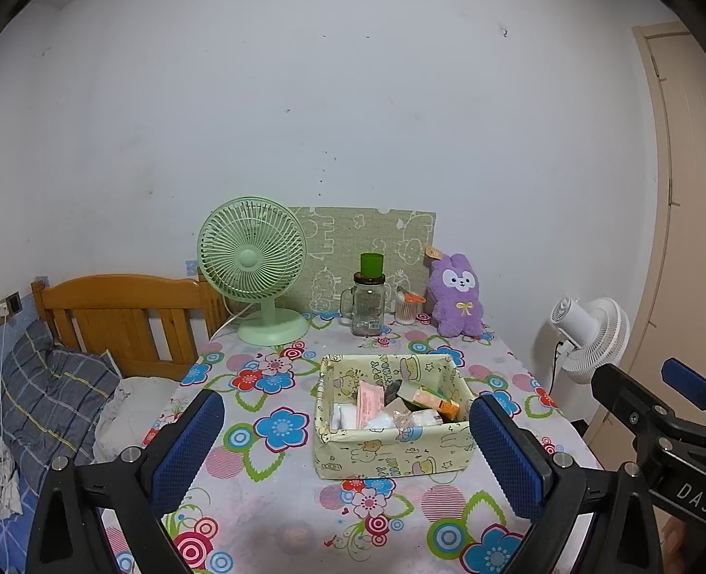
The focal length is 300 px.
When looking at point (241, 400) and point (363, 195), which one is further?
point (363, 195)

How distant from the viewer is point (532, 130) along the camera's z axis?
26.84 inches

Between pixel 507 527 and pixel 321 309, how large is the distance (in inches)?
27.37

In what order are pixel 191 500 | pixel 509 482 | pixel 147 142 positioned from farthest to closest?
pixel 147 142
pixel 191 500
pixel 509 482

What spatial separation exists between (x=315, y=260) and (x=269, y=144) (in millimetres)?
334

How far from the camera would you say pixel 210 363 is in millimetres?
550

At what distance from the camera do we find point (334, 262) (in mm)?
787

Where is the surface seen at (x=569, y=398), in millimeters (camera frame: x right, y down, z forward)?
(1027, 501, 1042)

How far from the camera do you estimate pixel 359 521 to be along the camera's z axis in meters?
0.260

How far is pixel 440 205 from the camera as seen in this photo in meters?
0.752

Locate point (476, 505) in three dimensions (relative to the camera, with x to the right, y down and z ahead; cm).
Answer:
(15.7, 26.6, 26.9)

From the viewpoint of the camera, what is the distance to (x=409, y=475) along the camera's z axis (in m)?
0.315

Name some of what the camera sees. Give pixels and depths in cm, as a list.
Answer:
- purple plush bunny [457, 296]: 70.0 cm
- wooden headboard [126, 318]: 76.0 cm
- small toothpick jar [407, 308]: 74.7 cm
- pale yellow fabric box [392, 457]: 30.0 cm
- green desk fan [258, 270]: 54.1 cm
- white floor fan [587, 336]: 68.4 cm

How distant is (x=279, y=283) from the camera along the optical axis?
1.888 feet

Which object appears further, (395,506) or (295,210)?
(295,210)

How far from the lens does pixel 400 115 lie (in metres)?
0.668

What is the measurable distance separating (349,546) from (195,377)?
0.426 metres

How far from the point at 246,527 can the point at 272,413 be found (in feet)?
0.679
